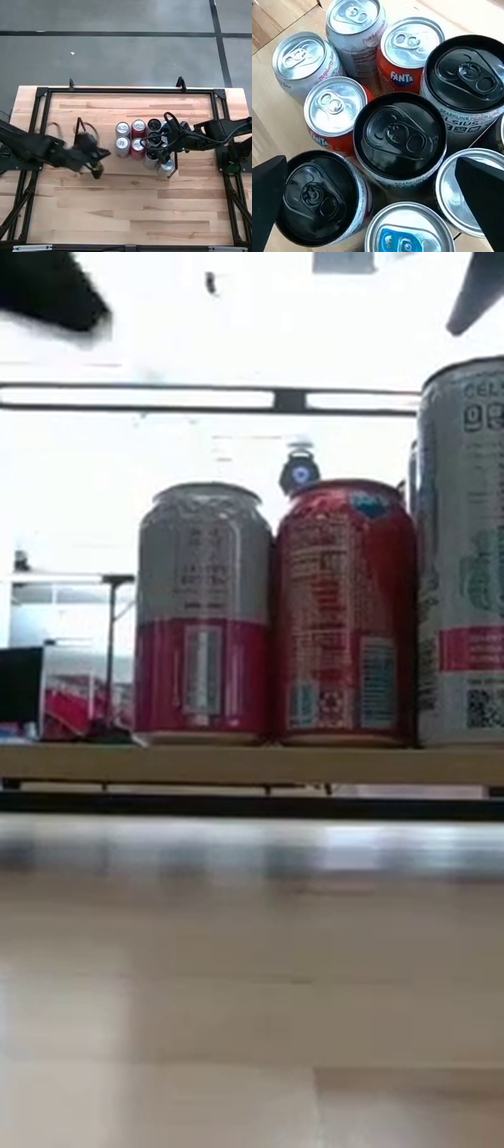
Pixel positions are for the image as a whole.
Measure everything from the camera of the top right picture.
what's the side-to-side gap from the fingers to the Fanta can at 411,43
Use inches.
1.5 in to the right.
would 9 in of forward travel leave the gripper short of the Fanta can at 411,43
No.
